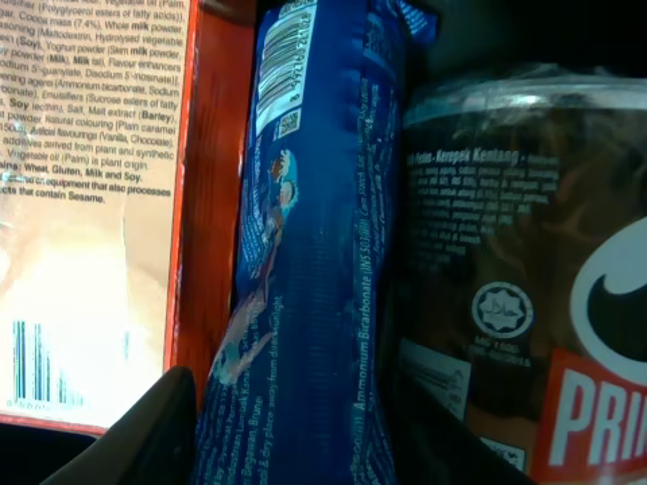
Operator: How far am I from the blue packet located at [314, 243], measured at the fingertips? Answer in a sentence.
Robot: The gap is 37 millimetres.
